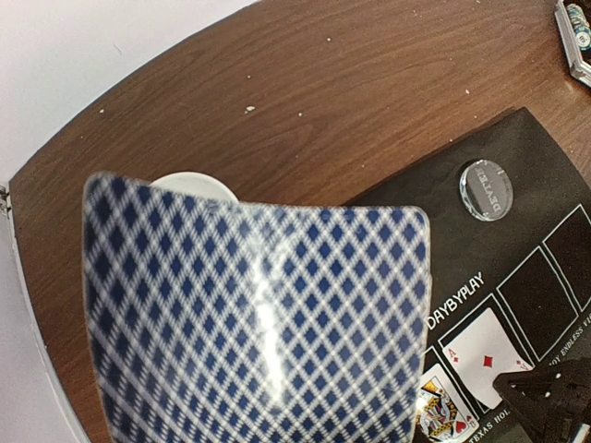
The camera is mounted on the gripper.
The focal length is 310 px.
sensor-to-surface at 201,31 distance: 35.3 centimeters
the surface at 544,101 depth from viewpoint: 30.1 centimeters
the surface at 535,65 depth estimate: 31.6 centimeters
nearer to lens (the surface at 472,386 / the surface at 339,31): the surface at 472,386
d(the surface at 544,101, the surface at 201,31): 47.3 centimeters
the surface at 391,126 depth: 29.9 centimeters
